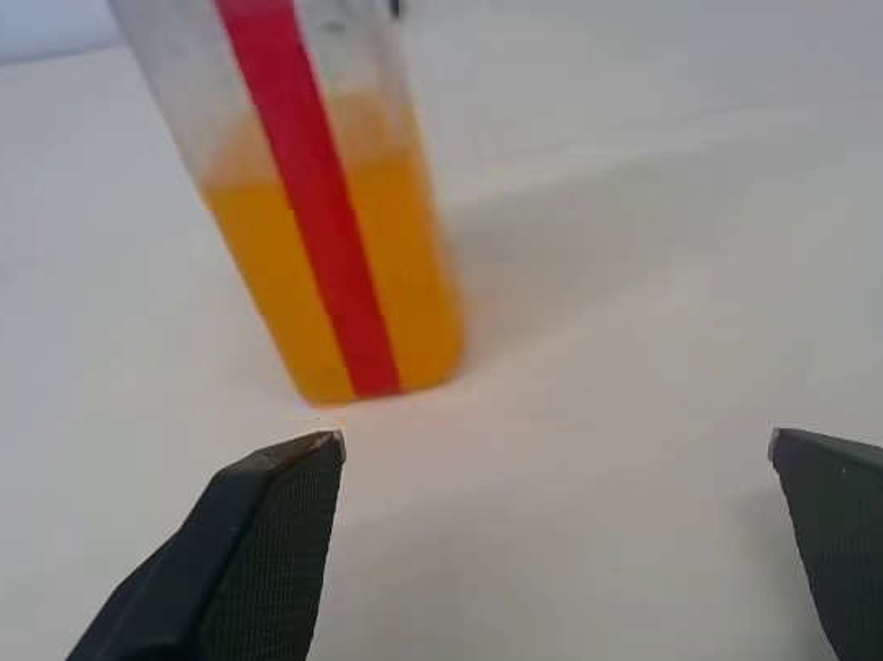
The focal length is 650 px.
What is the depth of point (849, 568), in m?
0.081
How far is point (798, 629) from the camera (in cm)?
9.7
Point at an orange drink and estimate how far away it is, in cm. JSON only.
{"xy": [338, 271], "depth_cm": 13.4}
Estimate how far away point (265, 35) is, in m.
0.106
